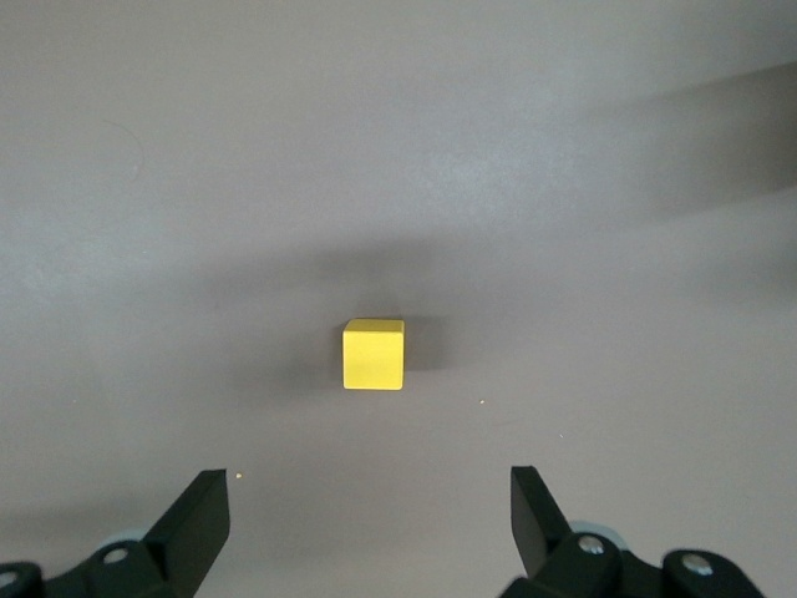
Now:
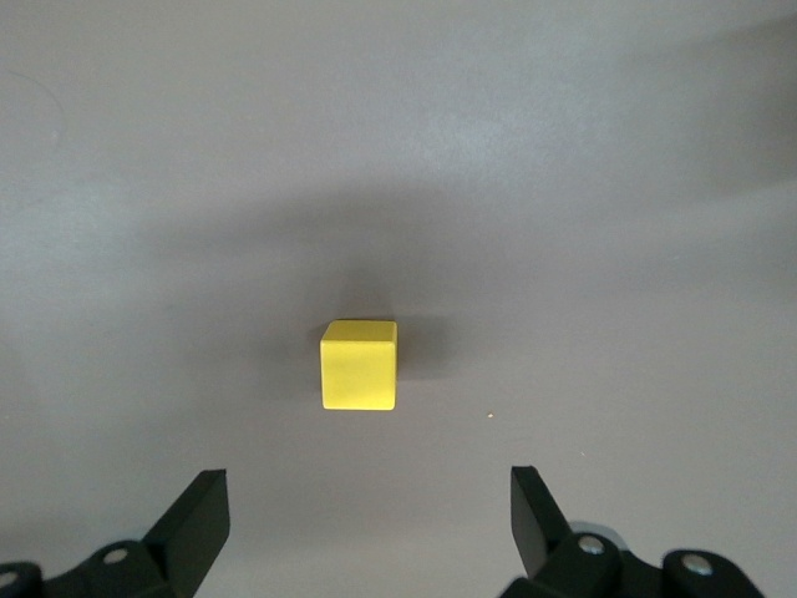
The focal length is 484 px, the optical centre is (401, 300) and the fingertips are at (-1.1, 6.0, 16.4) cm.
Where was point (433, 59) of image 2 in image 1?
[434, 112]
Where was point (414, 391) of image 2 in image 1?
[418, 379]
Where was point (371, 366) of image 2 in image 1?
[384, 351]
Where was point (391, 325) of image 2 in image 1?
[400, 322]
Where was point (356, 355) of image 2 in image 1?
[372, 342]
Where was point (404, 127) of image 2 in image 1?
[411, 164]
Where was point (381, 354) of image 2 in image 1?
[392, 341]
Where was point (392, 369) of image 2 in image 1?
[401, 355]
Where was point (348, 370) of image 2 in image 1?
[364, 355]
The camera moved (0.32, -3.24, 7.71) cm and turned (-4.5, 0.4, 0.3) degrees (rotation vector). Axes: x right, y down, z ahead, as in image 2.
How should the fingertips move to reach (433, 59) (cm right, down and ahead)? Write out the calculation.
Match in image 1: (434, 112)
Lens distortion: small
With the camera's turn undone = (434, 112) rotated by (4.5, -0.4, -0.3) degrees = (431, 67)
Shift in y = 67 - 59 = 8 px, too small to triangulate
Depth ≈ 31.6 cm
Right of the camera ≈ 2.1 cm
Down from the camera ≈ -15.9 cm
Offset = (right, down, depth) - fingertips = (2.1, -15.9, 31.6) - (-1.1, 6.0, 16.4) = (3.2, -21.9, 15.2) cm
If I closed now, would that point be between the fingertips? no
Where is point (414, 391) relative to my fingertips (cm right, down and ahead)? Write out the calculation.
Match in image 1: (418, 379)
Lens distortion: small
With the camera's turn undone = (418, 379) rotated by (4.5, -0.4, -0.3) degrees = (415, 340)
Shift in y = 340 - 391 = -51 px
Pixels from centre = 340 - 300 = 40 px
Depth = (focal length · move down - pixels from centre · move ahead) / shift = (484 · (-3.24) - 40 · 7.71) / (-51) = (-1568.16 - 308.4) / (-51) = -1876.56 / (-51) = 36.8 cm
Right of the camera = (x - centre x) · depth / focal length = (414 - 401) · 36.8 / 484 = 1.0 cm
Down from the camera = (y - centre y) · depth / focal length = (391 - 300) · 36.8 / 484 = 6.9 cm
Offset = (right, down, depth) - fingertips = (1.0, 6.9, 36.8) - (-1.1, 6.0, 16.4) = (2.1, 0.9, 20.4) cm
If I closed now, would that point be between the fingertips? no
